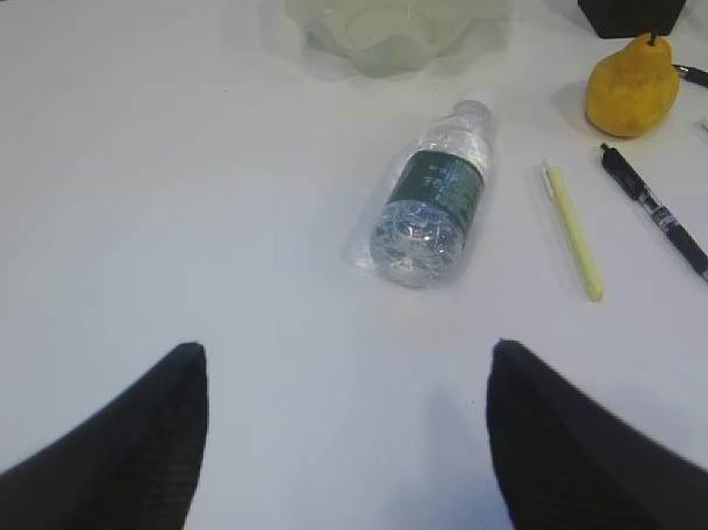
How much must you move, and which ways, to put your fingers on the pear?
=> Approximately 22.7 centimetres right, 1.8 centimetres up and 36.1 centimetres forward.
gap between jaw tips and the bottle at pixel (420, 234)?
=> Looks like 25.0 centimetres.
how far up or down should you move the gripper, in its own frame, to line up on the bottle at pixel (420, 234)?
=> The gripper's vertical error to the bottle at pixel (420, 234), expressed in its own frame, is 5.9 centimetres down.
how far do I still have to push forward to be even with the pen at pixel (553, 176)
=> Roughly 33.5 centimetres.
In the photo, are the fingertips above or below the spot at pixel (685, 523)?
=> The fingertips appear above the spot at pixel (685, 523) in the photo.
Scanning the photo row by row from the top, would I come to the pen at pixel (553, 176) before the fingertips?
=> Yes.
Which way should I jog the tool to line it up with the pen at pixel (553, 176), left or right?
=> From what I can see, right.
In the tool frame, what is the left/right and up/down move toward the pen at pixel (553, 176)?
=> To line the gripper up with the pen at pixel (553, 176) in its own frame, it should move 16.6 centimetres right and 4.7 centimetres down.
